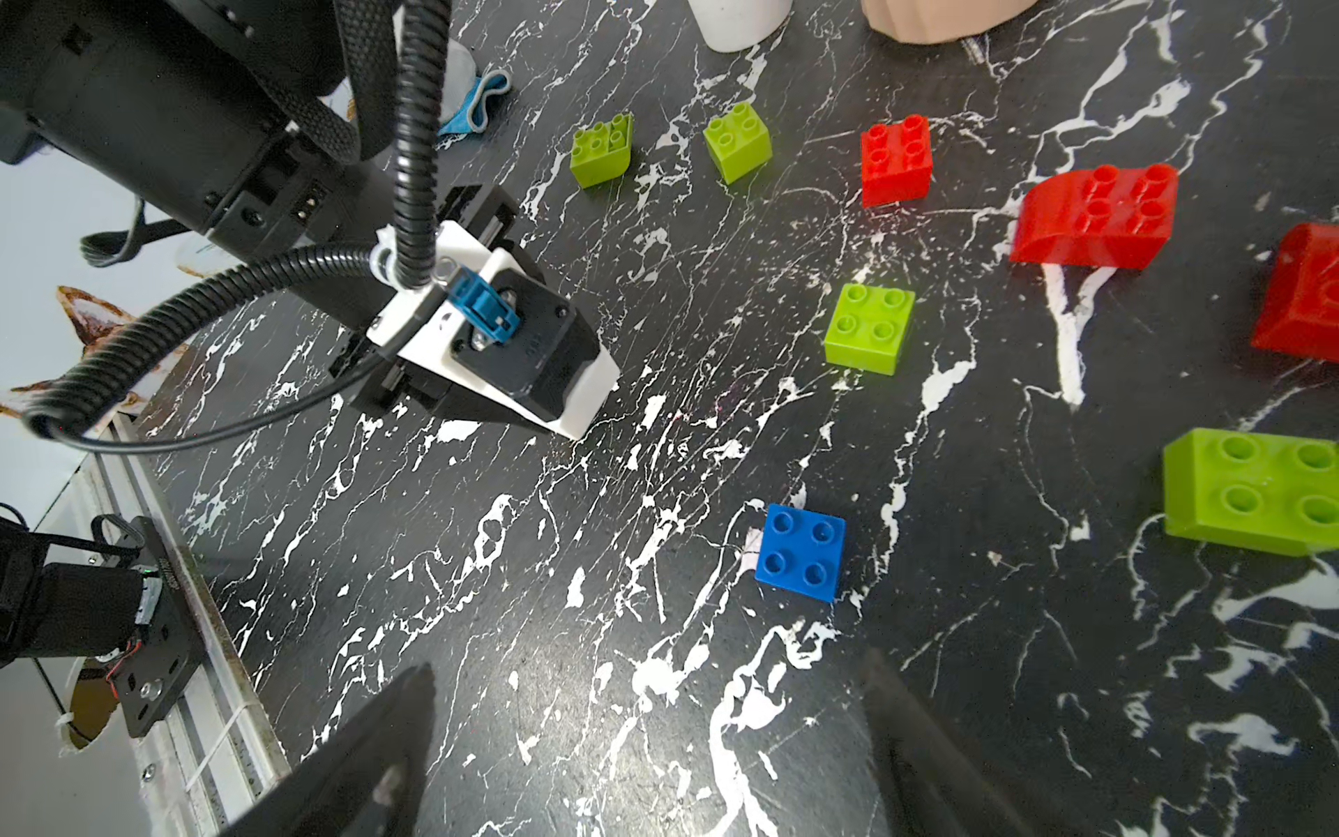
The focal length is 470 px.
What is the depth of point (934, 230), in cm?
23.9
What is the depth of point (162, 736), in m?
0.34
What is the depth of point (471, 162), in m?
0.44
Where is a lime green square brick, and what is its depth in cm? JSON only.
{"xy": [736, 134], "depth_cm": 29.1}
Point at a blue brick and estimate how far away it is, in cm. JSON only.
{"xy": [802, 536], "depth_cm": 19.6}
